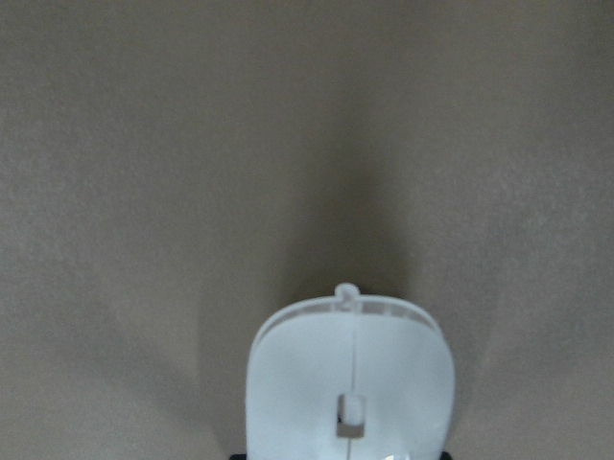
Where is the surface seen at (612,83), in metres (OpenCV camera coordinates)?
(0.070, -0.034, 0.101)

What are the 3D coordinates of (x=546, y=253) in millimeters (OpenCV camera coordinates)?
(68, 6, 127)

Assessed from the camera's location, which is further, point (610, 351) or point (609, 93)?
point (610, 351)

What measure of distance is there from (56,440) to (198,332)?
0.256 ft

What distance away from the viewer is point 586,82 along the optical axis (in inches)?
3.98

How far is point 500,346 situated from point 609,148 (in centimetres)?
7.0

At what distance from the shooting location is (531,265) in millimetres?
129

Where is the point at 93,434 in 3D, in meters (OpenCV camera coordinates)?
(-0.078, 0.074, 0.161)

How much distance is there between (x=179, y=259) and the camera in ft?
0.402

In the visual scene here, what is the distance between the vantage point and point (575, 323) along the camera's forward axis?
14.2 centimetres

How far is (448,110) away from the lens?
0.104 meters

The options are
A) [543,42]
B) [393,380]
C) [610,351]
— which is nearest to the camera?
[543,42]

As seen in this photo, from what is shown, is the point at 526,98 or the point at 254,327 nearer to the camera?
the point at 526,98

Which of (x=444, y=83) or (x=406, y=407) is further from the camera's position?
(x=406, y=407)

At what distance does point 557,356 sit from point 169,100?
0.146m

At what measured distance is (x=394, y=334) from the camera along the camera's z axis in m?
0.121

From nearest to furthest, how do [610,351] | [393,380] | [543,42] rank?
[543,42]
[393,380]
[610,351]

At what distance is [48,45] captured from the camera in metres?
0.092

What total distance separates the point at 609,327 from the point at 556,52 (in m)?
0.095

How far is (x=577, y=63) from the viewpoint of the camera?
3.88 inches

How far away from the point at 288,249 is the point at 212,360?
0.163 feet

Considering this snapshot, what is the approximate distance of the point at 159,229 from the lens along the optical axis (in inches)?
4.61

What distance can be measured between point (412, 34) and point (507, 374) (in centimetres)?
11.9
